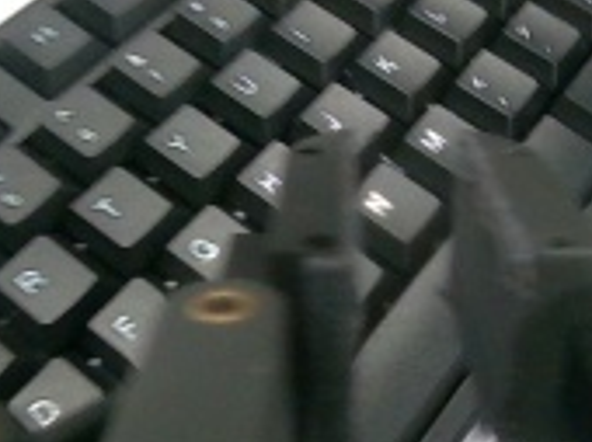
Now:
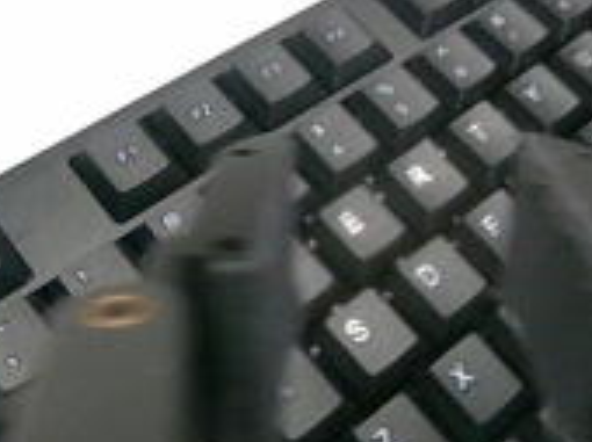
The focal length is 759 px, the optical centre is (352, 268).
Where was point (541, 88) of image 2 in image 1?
[188, 136]
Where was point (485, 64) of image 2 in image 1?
[119, 120]
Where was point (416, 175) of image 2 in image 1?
[27, 284]
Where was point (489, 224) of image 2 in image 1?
[121, 326]
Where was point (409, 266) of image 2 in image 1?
[16, 406]
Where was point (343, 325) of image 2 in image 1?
out of view
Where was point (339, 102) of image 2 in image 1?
out of view
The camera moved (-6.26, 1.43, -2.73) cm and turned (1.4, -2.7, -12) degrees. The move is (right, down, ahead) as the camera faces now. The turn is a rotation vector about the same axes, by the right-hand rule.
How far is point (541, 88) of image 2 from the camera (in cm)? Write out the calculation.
In image 1: (188, 136)
Lens distortion: small
Corrected for the turn = (188, 136) rotated by (-1.4, 2.7, 12) degrees = (254, 129)
Disparity in x = 254 - 541 = -287 px
Pixels from centre = 254 - 352 = -98 px
Depth = (focal length * move right - pixels from centre * move ahead) / disparity = (759 * (-6.26) - (-98) * (-2.73)) / (-287) = (-4751.34 - 267.54) / (-287) = -5018.88 / (-287) = 17.5 cm
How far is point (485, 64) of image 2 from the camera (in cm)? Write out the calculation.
In image 1: (119, 120)
Lens distortion: small
Corrected for the turn = (119, 120) rotated by (-1.4, 2.7, 12) degrees = (192, 100)
Disparity in x = 192 - 485 = -293 px
Pixels from centre = 192 - 352 = -160 px
Depth = (focal length * move right - pixels from centre * move ahead) / disparity = (759 * (-6.26) - (-160) * (-2.73)) / (-293) = (-4751.34 - 436.8) / (-293) = -5188.14 / (-293) = 17.7 cm
